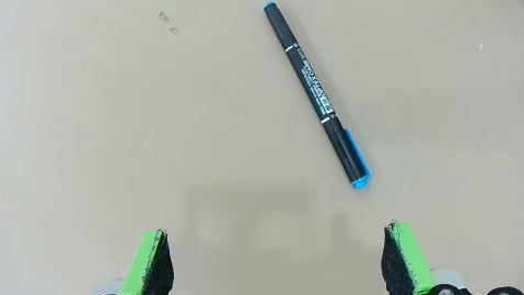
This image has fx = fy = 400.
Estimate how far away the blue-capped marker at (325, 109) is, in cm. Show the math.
True span ≈ 13.1 cm
Edge pixels: (272, 2), (364, 185)
Span in pixels = √((364 − 272)² + (185 − 2)²) = 205 px
Distance from the camera = focal length × true span / span in pixels = 400 × 13.1 / 205 = 25.6 cm
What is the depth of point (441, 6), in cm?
24.4
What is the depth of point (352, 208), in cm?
23.9
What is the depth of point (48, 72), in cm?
28.2
